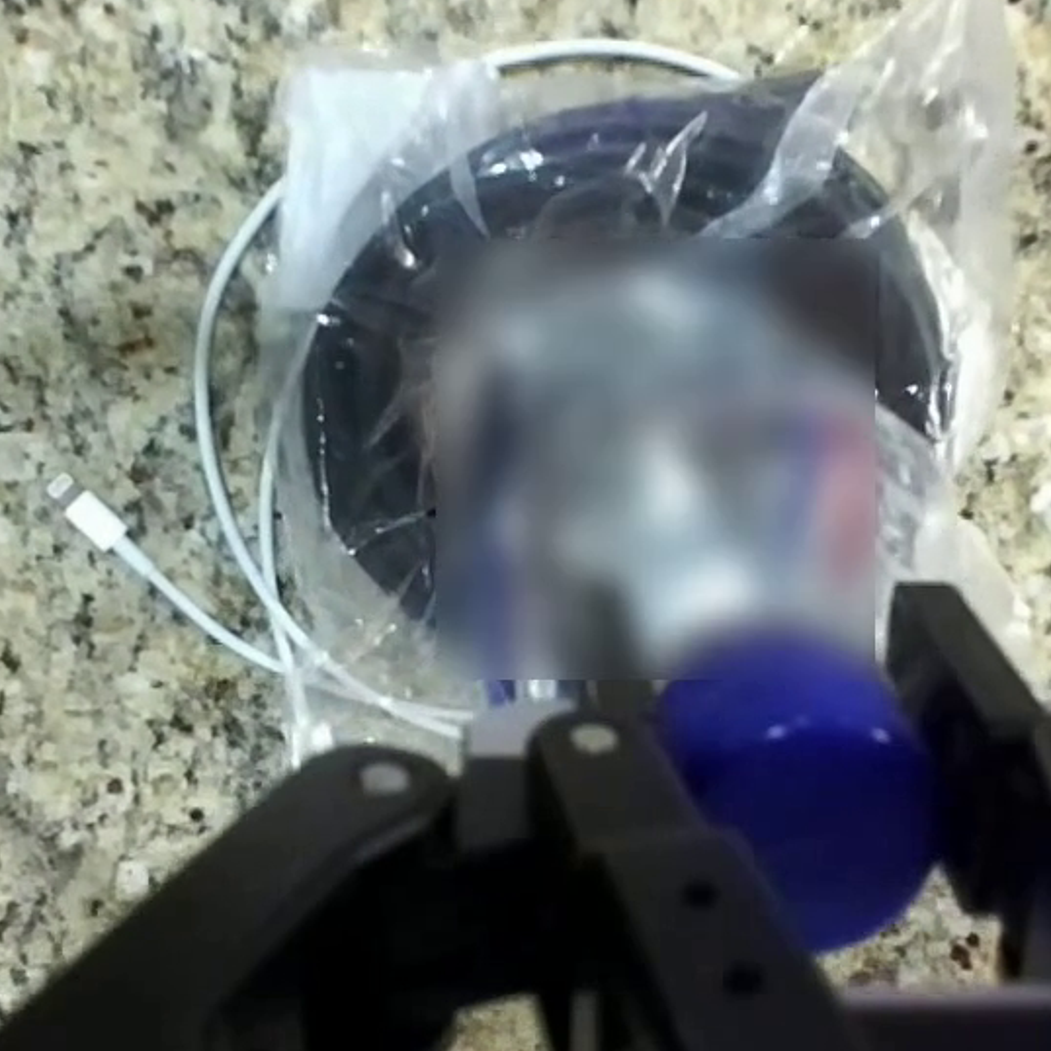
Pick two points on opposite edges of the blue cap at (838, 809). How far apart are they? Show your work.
Real size ~ 3.3 cm
Endpoints: (721, 649), (907, 903)
Size in pixels = sqrt((907 - 721)**2 + (903 - 649)**2) = 315 px
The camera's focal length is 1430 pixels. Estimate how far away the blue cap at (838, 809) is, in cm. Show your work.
Distance from the camera = focal length * real size / size in pixels = 1430 * 3.3 / 315 = 15.0 cm
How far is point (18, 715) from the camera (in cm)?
33.4
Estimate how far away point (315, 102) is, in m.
0.29
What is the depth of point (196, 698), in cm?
33.5
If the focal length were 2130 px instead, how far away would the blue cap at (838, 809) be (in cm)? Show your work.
Distance from the camera = focal length * real size / size in pixels = 2130 * 3.3 / 315 = 22.3 cm
